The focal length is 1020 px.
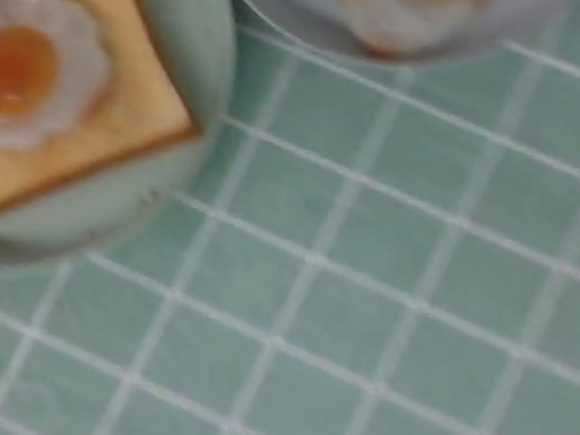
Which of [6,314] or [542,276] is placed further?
[6,314]

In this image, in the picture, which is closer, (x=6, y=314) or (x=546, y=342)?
(x=546, y=342)

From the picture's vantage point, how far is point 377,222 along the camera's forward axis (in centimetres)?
43.2

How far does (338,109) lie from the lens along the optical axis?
0.441 m

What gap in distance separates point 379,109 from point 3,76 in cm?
15.6

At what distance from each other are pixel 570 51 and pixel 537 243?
8.3 cm

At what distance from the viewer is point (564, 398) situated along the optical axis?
40.9cm

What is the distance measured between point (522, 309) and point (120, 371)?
17.2cm

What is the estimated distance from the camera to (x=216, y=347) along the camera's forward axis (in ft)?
1.434

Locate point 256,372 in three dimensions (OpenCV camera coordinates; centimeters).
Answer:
(-1.4, 6.5, 43.3)

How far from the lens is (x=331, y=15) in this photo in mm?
439

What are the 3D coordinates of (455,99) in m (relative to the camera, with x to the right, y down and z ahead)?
(0.070, -0.050, 0.433)

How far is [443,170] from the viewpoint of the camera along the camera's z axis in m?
0.430

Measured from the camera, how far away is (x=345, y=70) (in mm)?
443

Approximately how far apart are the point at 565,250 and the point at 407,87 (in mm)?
97

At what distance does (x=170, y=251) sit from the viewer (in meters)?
0.446

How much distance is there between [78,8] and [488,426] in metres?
0.244

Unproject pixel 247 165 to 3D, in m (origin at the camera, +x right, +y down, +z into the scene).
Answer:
(-0.018, -0.022, 0.445)

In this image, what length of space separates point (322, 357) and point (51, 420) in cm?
11.9

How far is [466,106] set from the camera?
0.432 m
